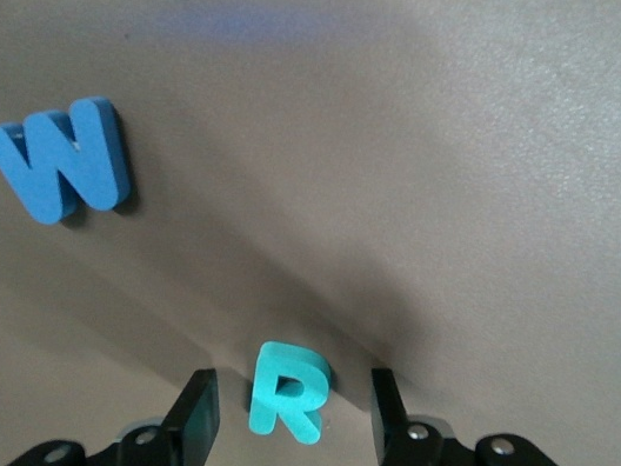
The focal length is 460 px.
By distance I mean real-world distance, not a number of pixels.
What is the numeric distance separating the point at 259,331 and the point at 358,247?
0.044 m

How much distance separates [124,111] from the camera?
5.20 inches

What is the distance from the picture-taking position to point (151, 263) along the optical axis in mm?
148

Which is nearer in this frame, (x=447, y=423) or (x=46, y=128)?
(x=46, y=128)

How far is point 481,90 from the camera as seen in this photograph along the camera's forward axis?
0.386 feet

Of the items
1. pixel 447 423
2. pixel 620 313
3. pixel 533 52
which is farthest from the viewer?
pixel 447 423

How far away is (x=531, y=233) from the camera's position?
0.129 meters

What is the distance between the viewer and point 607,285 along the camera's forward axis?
13.1cm

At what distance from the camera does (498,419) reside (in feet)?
0.500

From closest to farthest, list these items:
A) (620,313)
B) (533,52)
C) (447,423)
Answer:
1. (533,52)
2. (620,313)
3. (447,423)

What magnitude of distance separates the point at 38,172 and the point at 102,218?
2.2 centimetres

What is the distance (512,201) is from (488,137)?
20 millimetres

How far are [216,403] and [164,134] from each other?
91 millimetres

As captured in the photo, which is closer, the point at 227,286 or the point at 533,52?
the point at 533,52

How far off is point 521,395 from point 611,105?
0.093 metres

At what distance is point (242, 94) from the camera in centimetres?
12.6

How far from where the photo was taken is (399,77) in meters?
0.119

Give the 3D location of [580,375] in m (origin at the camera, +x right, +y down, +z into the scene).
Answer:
(0.086, 0.046, 0.143)

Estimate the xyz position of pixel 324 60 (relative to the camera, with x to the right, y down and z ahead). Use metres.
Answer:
(0.004, -0.046, 0.120)

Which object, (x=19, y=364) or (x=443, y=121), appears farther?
(x=19, y=364)

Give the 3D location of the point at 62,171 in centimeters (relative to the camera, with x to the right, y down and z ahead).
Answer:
(-7.2, -1.8, 13.3)

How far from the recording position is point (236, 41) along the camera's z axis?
121 millimetres

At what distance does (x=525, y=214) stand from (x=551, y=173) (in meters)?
0.013
